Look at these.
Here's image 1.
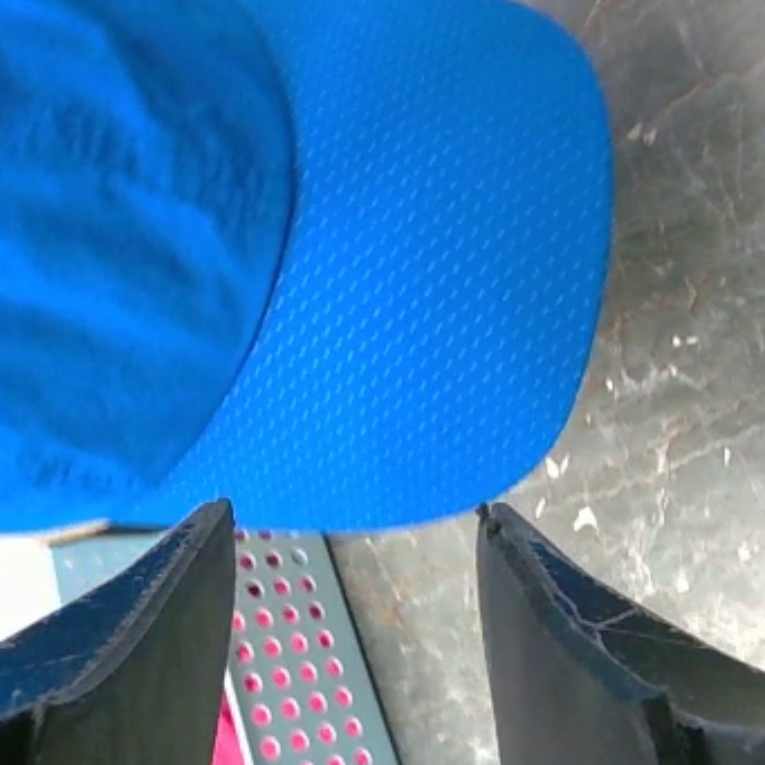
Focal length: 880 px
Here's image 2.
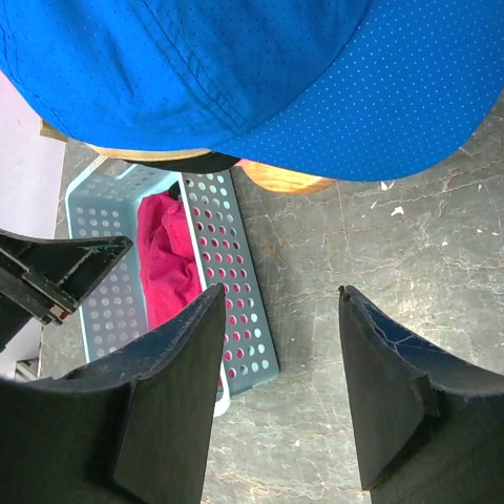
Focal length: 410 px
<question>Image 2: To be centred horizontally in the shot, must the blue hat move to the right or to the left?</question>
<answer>left</answer>
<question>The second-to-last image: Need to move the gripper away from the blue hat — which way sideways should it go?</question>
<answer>right</answer>
